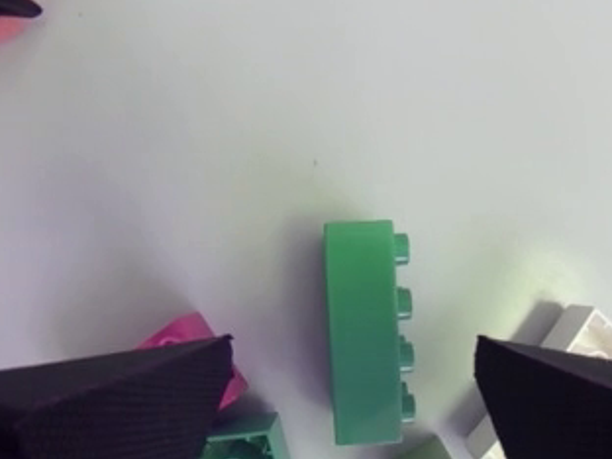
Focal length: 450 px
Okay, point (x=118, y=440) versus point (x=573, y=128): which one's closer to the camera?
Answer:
point (x=118, y=440)
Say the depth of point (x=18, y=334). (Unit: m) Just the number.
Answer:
0.159
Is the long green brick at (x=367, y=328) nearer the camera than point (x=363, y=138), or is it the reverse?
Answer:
long green brick at (x=367, y=328)
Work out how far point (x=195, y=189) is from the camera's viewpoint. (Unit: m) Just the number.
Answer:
0.158
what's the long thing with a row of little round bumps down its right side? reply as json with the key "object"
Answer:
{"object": "toy building brick"}
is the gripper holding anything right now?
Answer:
no, nothing between its fingers
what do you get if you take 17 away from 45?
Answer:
taking 17 away from 45 leaves 28.
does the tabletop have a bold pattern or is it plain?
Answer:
plain and pale
